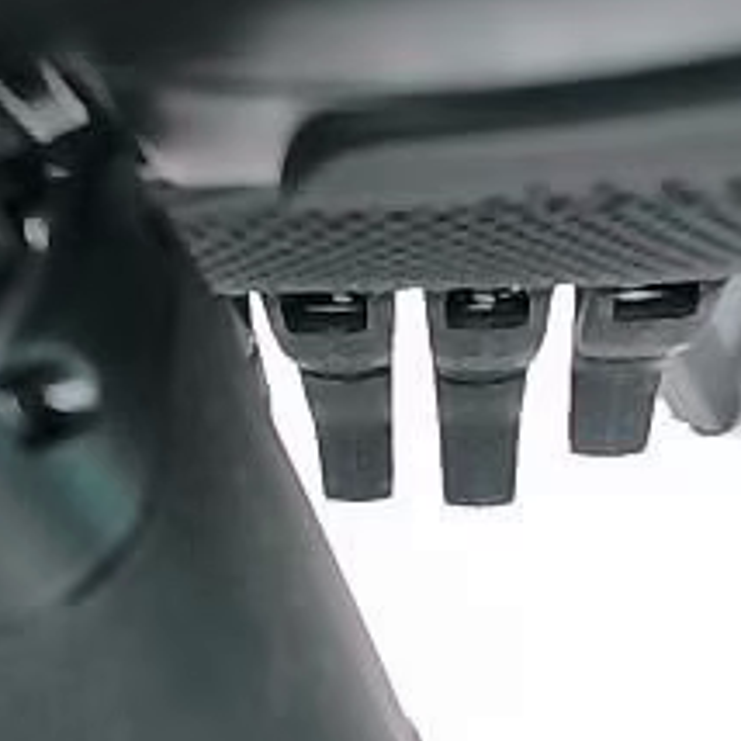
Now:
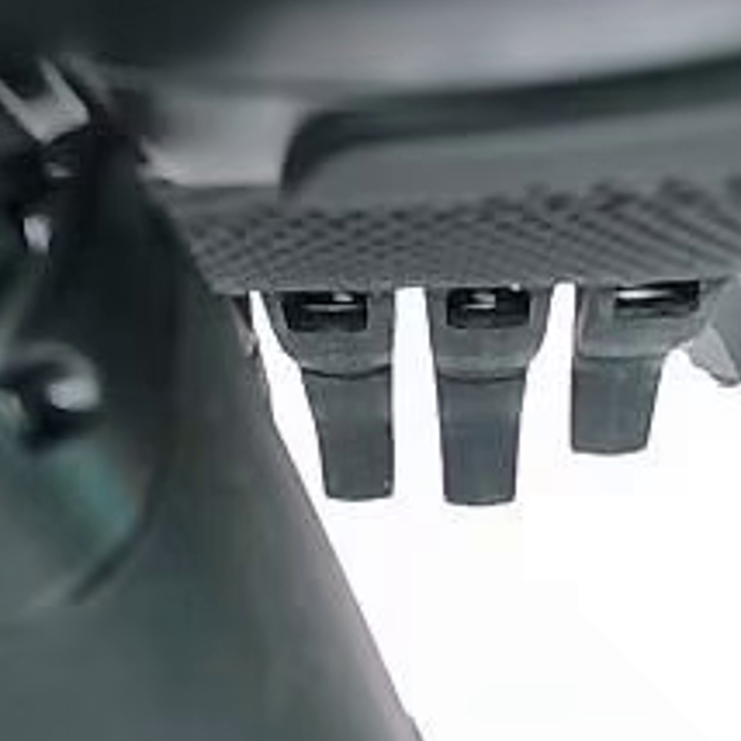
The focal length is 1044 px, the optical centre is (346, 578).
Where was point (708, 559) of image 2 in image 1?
[693, 611]
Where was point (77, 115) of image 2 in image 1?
on the gripper
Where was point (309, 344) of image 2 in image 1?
on the gripper
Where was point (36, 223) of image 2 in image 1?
on the gripper
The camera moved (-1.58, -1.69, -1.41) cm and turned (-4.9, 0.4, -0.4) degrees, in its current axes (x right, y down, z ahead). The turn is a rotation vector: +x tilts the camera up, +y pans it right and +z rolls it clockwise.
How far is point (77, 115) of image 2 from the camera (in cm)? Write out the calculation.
In image 1: it moves with the camera, so can't triangulate
Depth by eye ≈ 5.4 cm
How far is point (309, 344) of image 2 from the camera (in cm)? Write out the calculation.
In image 1: it moves with the camera, so can't triangulate
Depth by eye ≈ 12.8 cm
